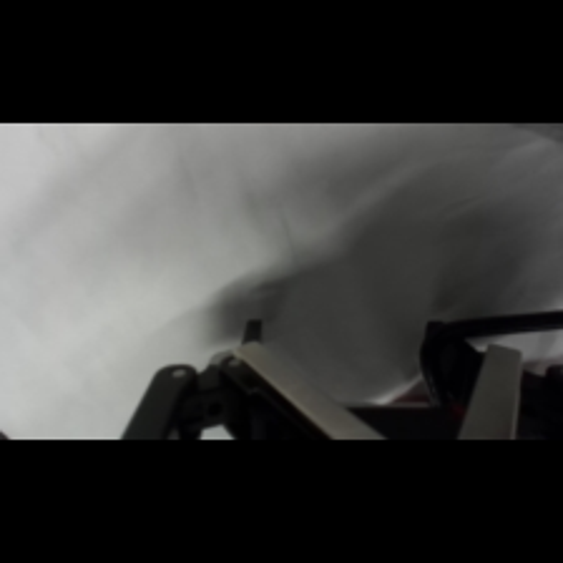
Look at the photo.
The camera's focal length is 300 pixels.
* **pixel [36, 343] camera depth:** 6.6 inches.
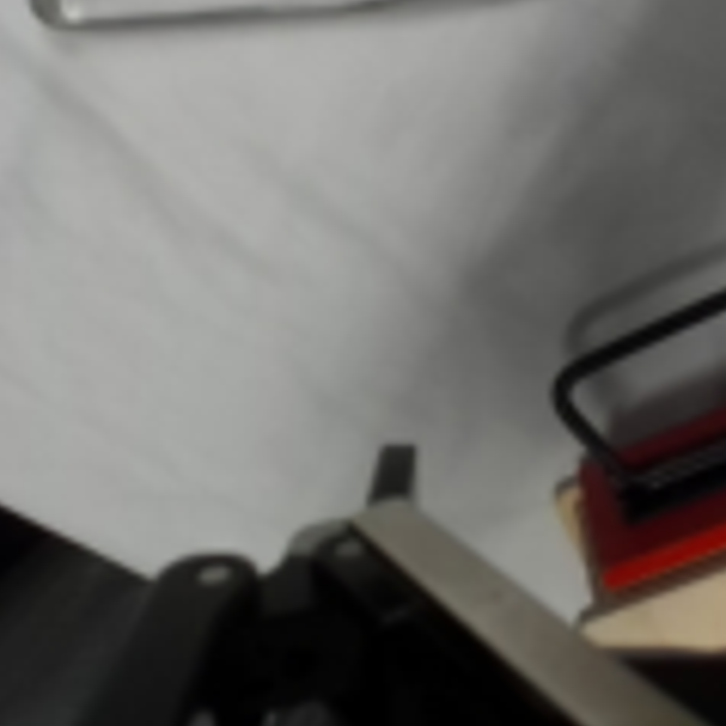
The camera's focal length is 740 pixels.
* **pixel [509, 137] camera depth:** 12.6 inches.
